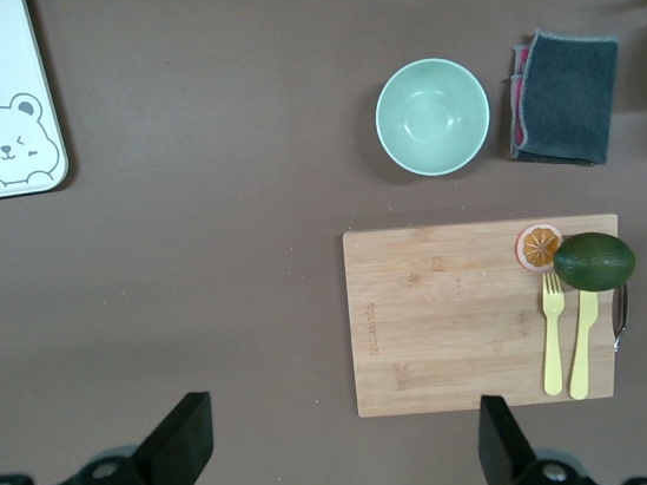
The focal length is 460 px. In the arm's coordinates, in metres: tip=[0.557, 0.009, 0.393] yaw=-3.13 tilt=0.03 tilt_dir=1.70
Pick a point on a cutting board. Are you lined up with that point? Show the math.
Cutting board: pixel (446, 315)
Spot straight below the gripper: (366, 244)
Error right in the picture ≈ 0.096 m
Error up in the picture ≈ -0.090 m
Picture right, in the arm's axes = (cos(yaw), sin(yaw)) = (cos(-3.13), sin(-3.13)) = (-1.000, -0.012)
Picture up, in the arm's axes = (-sin(yaw), cos(yaw)) = (0.012, -1.000)
Move = error right × picture right + error up × picture up = 0.096 × (-1.000, -0.012) + (-0.090) × (0.012, -1.000) = (-0.097, 0.089) m
New position = tip + move = (0.557, 0.009) + (-0.097, 0.089) = (0.460, 0.098) m
Length of the move = √((-0.097)² + 0.089²) = 0.132 m
Lined up (within 0.02 m)? 0.132 ≥ 0.02, so no
